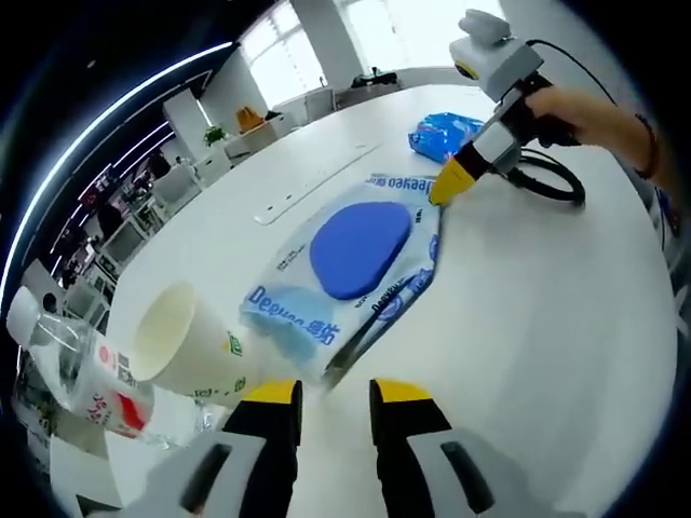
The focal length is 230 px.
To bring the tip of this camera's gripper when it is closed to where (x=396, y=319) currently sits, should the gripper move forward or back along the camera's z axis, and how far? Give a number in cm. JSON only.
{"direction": "forward", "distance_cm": 3.7}

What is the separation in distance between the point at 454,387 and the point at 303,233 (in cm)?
18.8

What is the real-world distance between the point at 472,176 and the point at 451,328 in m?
0.122

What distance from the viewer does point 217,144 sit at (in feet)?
8.384

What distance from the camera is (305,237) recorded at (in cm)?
22.1

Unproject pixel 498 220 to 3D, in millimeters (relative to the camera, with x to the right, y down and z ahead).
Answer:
(157, -53, 187)

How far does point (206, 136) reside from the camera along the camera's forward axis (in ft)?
8.132

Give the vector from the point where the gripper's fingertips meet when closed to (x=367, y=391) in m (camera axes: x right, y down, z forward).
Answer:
(0.019, 0.026, 0.009)

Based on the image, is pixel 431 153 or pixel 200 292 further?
pixel 431 153

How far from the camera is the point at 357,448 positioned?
4.31 inches

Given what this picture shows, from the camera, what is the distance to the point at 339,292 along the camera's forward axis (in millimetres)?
177

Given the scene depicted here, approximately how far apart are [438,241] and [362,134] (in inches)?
16.94

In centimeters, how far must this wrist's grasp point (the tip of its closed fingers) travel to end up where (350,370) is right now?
2.9

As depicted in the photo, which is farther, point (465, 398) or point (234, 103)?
point (234, 103)

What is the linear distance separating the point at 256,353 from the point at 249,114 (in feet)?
10.981

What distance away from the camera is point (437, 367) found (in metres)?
0.129

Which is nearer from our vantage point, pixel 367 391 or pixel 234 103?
pixel 367 391

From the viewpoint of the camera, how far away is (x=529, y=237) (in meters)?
0.161

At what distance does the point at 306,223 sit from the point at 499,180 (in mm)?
250

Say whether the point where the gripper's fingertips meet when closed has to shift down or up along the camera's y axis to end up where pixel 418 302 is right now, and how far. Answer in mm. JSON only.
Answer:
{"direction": "up", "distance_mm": 29}

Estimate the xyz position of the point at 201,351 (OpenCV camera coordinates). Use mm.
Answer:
(-81, 45, 109)

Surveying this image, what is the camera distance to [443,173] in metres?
0.174

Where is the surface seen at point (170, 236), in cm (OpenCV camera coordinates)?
(-48.7, -10.4, 51.1)

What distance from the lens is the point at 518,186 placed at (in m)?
0.209

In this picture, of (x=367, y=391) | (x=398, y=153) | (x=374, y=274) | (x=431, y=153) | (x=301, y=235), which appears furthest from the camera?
(x=398, y=153)

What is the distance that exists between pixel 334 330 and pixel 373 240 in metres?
0.088

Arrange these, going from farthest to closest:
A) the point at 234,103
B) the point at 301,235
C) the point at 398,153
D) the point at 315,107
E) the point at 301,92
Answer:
1. the point at 234,103
2. the point at 301,92
3. the point at 315,107
4. the point at 398,153
5. the point at 301,235
